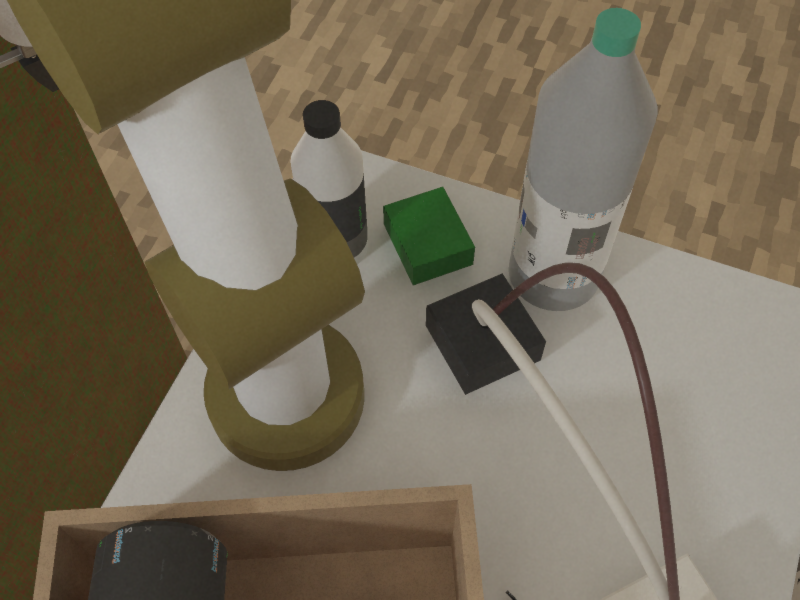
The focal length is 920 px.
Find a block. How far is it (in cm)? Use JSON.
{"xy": [428, 235], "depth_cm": 86.6}
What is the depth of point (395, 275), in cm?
88.2
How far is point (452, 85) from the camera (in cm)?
208.9
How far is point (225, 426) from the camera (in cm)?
76.7
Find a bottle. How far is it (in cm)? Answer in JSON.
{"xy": [582, 162], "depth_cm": 67.5}
